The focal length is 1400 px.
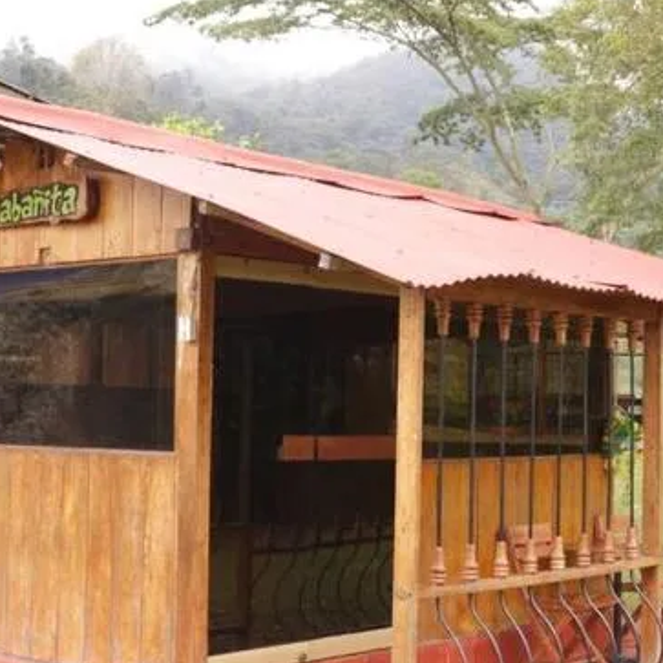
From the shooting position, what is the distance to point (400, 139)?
219 feet

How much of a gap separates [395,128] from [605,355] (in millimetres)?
61244

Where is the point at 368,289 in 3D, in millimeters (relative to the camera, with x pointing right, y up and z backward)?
(191, 220, -7390)

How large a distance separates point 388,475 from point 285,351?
3.70 feet

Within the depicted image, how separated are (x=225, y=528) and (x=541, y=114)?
19.0 meters

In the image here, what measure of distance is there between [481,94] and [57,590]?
2141 centimetres

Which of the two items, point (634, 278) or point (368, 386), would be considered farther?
point (368, 386)

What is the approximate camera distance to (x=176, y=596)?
248 inches

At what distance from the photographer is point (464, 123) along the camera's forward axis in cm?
2972

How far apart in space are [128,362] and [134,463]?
488 mm

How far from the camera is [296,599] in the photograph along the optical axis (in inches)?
296

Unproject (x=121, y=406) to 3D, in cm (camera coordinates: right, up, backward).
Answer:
(-101, -36, -673)

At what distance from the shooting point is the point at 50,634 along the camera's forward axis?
6.88 metres

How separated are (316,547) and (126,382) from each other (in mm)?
1667

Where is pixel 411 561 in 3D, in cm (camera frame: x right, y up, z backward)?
(30, -86, -525)

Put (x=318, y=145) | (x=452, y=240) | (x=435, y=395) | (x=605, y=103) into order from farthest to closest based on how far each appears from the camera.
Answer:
1. (x=318, y=145)
2. (x=605, y=103)
3. (x=435, y=395)
4. (x=452, y=240)

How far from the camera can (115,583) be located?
21.6ft

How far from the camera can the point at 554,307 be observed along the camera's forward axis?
6.09m

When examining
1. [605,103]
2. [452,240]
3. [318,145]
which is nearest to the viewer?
[452,240]

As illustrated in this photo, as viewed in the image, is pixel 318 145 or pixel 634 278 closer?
pixel 634 278

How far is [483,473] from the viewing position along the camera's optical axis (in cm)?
786

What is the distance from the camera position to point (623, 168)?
63.2 feet

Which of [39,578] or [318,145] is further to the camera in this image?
[318,145]
